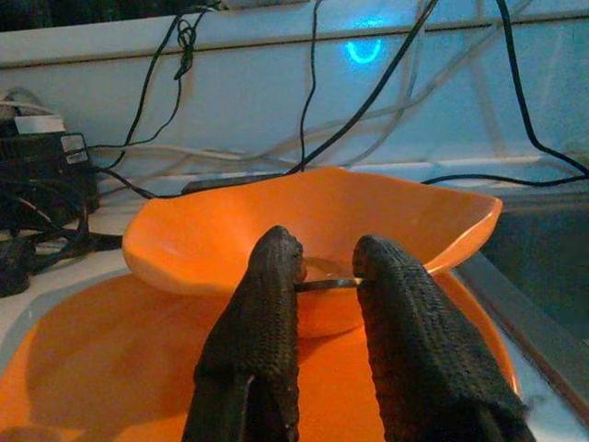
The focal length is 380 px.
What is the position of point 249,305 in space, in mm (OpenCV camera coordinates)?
(-10, 15, 69)

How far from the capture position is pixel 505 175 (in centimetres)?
48.9

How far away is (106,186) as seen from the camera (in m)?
0.513

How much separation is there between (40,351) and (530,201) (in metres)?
0.485

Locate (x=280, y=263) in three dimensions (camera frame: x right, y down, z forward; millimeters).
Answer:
(-5, 9, 83)

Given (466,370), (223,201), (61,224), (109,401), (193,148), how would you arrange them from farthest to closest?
(193,148), (61,224), (223,201), (109,401), (466,370)

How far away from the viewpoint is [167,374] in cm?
18.8

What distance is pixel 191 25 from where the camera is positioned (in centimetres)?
44.1

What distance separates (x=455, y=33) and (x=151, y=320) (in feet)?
1.502

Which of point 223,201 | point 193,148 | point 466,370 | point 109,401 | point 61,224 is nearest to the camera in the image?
point 466,370

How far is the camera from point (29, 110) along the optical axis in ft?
1.664

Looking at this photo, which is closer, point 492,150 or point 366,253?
point 366,253

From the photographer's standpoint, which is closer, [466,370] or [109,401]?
[466,370]

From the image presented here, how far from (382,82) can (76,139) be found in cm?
39.3

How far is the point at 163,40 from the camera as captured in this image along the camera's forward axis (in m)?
0.449

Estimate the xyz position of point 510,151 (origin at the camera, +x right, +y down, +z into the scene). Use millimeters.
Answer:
(276, -95, 490)

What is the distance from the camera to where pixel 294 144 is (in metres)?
0.492

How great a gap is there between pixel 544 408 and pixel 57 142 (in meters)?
0.533

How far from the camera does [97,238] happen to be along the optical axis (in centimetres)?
36.7

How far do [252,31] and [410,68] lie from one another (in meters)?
0.200

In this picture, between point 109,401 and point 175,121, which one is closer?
point 109,401

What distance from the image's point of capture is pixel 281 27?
0.440 metres

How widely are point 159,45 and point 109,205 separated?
0.747ft
